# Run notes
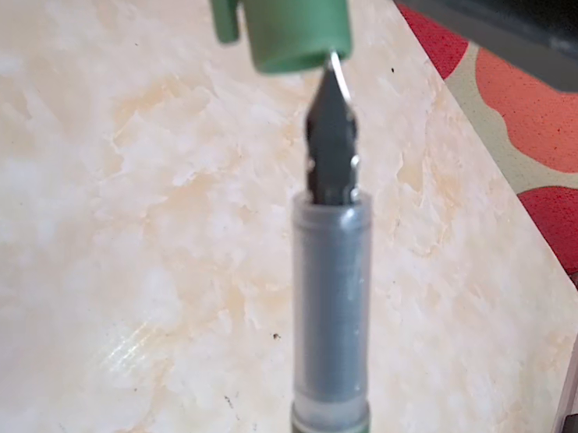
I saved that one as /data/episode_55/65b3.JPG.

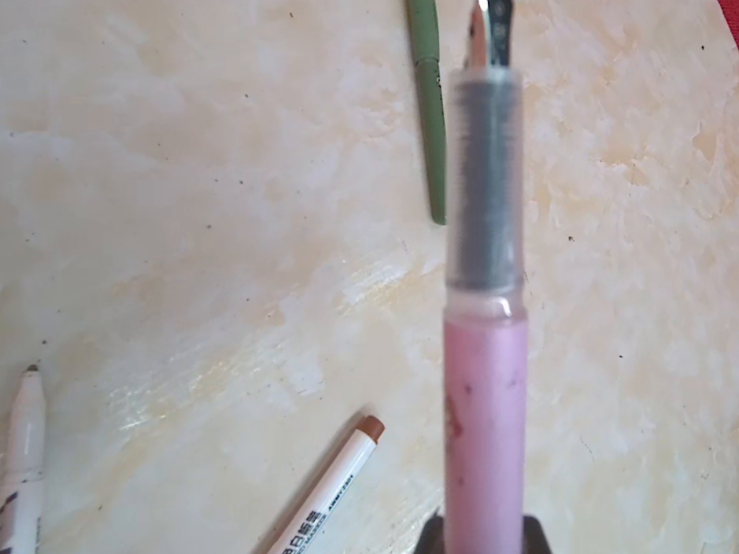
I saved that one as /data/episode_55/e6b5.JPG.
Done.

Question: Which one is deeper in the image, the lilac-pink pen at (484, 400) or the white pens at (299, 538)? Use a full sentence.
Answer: As for the white pens at (299, 538) and the lilac-pink pen at (484, 400), the farther away is the white pens.

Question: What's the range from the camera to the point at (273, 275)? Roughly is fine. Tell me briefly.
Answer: The depth of the point at (273, 275) is 9 inches.

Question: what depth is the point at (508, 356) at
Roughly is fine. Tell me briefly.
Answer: The depth of the point at (508, 356) is 3 inches.

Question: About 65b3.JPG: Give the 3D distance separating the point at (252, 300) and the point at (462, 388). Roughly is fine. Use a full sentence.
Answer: distance from the point at (252, 300) to the point at (462, 388) is roughly 7 inches

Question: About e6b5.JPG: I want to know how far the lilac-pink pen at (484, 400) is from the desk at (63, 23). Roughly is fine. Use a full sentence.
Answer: From the lilac-pink pen at (484, 400) to the desk at (63, 23) it is 8 inches.

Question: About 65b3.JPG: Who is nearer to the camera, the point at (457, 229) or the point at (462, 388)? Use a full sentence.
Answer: Of the point at (457, 229) and the point at (462, 388), the camera is closer to the point at (462, 388).

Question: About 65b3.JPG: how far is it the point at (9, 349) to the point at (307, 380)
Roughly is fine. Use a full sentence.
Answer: The distance of the point at (9, 349) from the point at (307, 380) is about 7 inches.

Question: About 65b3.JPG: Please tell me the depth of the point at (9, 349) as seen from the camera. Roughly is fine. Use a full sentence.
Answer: The point at (9, 349) appears at a camera distance of 8 inches.

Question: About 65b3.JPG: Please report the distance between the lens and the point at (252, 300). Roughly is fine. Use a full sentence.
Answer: From where the picture was taken, the point at (252, 300) is about 11 inches away.

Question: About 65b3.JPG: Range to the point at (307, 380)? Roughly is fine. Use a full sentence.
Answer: In camera coordinates, the point at (307, 380) has a depth of 3 inches.

